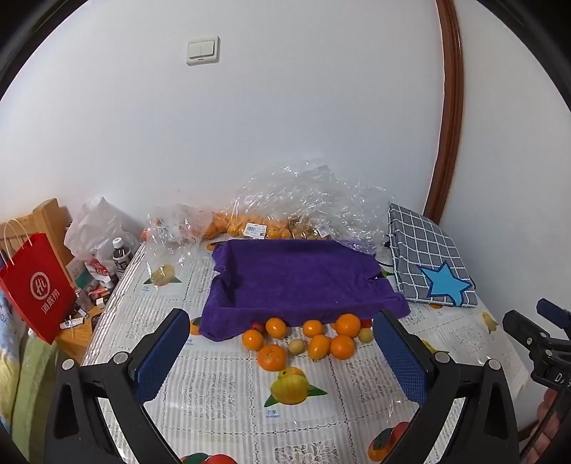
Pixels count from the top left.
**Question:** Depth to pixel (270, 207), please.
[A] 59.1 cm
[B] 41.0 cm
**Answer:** [A] 59.1 cm

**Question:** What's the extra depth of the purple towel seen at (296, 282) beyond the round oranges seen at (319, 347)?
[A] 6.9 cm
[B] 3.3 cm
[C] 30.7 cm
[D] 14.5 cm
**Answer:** [D] 14.5 cm

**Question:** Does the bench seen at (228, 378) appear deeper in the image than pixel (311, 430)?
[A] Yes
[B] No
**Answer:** [A] Yes

